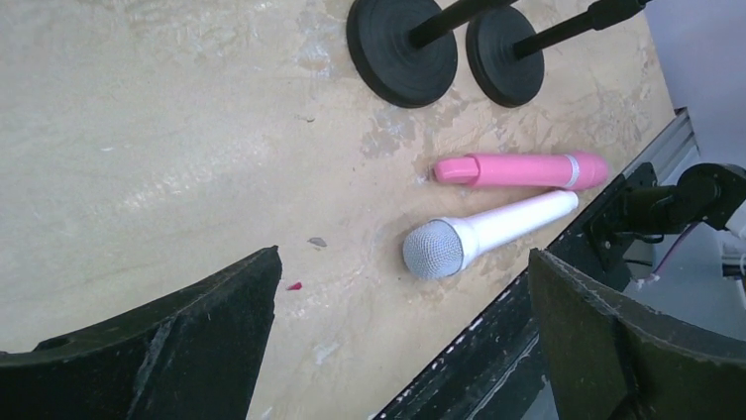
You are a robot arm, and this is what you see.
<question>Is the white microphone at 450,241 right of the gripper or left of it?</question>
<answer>right</answer>
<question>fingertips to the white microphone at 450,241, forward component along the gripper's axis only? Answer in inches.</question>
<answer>around 4.2 inches</answer>
